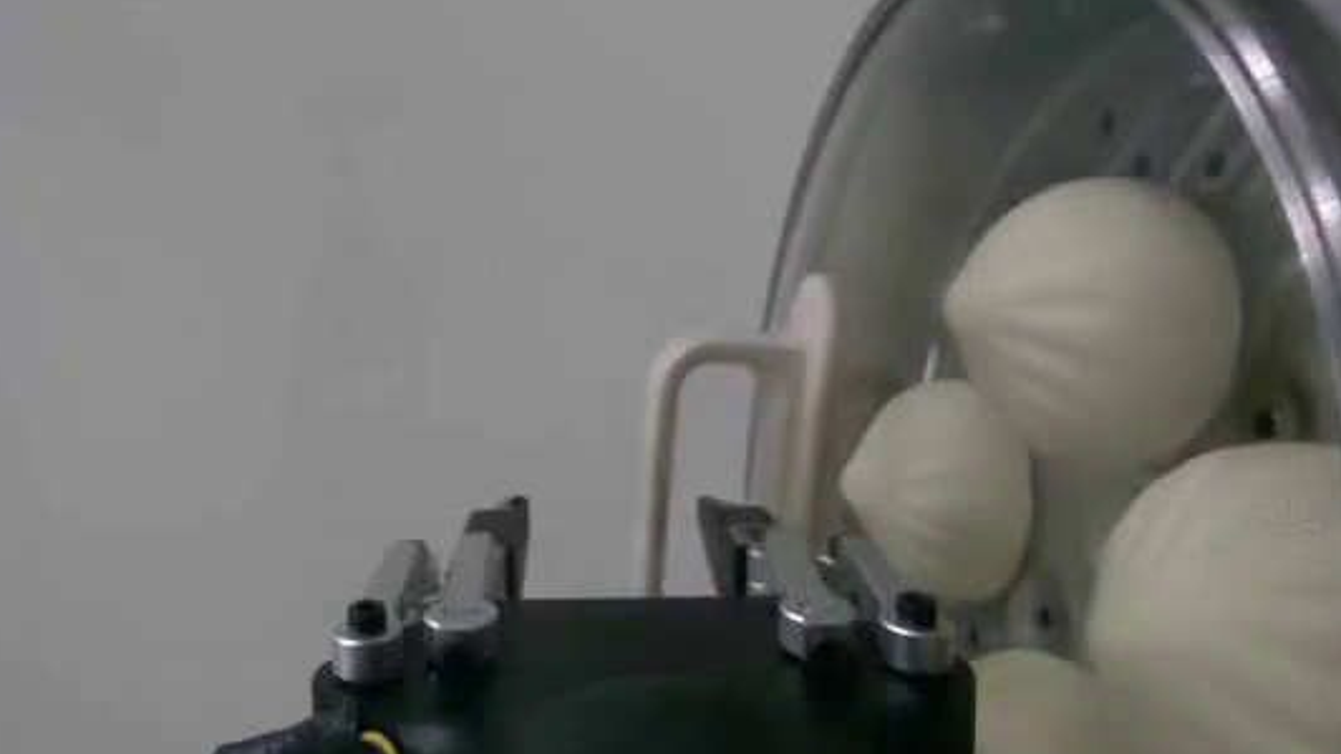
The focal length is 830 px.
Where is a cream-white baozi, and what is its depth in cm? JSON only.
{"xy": [1095, 296], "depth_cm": 19.8}
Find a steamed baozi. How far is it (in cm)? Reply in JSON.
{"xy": [1223, 639], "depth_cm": 14.6}
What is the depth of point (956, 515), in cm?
26.9
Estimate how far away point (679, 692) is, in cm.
14.1
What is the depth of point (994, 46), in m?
0.236
